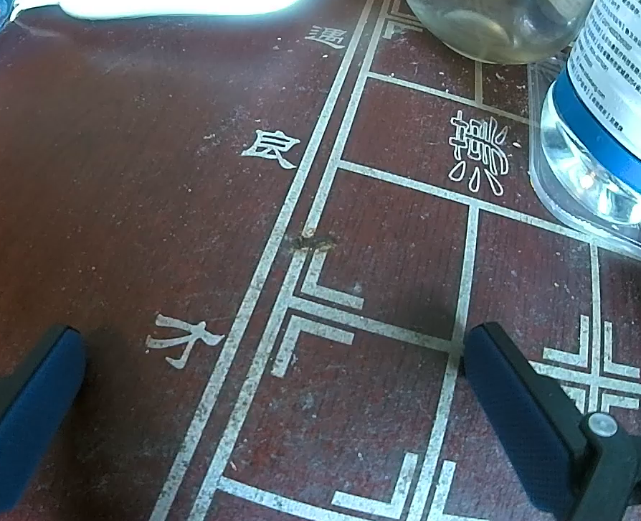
Prompt: Which is more close to camera, pixel 429,395 or pixel 105,166?
Response: pixel 429,395

Prompt: Checking: how far is pixel 429,395 from pixel 206,250?
Response: 73mm

Prompt: Is pixel 219,70 set back farther from the camera than pixel 206,250?
Response: yep

Prompt: Which lies at the greater depth: pixel 309,414 or pixel 158,143?
Response: pixel 158,143

Prompt: What's the camera's distance to pixel 4,323?
Response: 104mm

